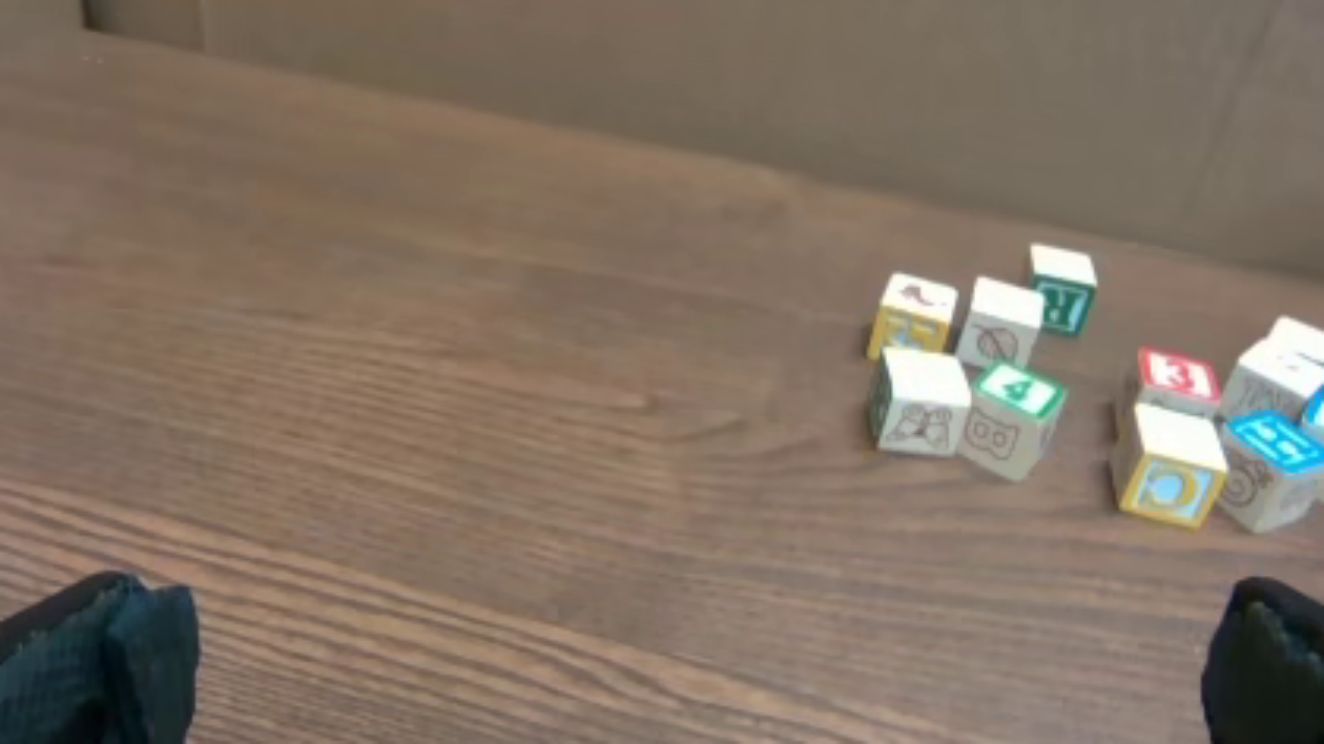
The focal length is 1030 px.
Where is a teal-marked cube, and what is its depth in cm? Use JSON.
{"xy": [1060, 269], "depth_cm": 48.8}
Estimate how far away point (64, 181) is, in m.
0.51
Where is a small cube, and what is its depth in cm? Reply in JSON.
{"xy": [922, 398], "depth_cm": 38.6}
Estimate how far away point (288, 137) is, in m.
0.58
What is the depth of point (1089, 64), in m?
0.57
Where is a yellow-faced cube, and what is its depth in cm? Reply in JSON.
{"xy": [1167, 465], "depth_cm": 37.2}
